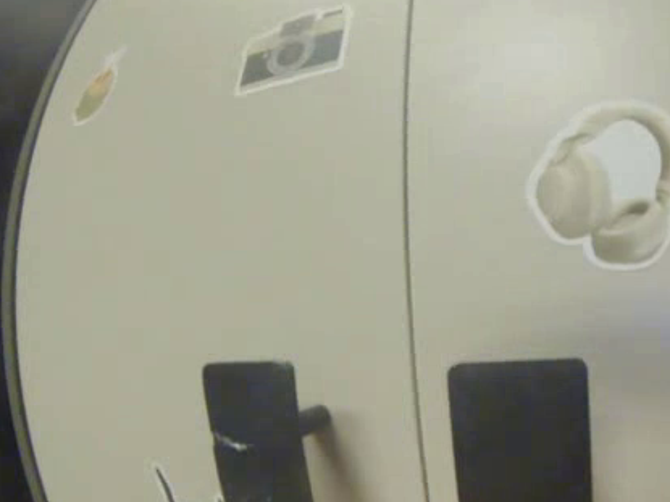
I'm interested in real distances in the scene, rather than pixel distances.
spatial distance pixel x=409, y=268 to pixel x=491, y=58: 8.4 cm.
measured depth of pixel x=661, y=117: 12.9 cm.
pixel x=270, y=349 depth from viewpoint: 17.8 cm.
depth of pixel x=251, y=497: 12.6 cm.
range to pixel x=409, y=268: 15.8 cm.
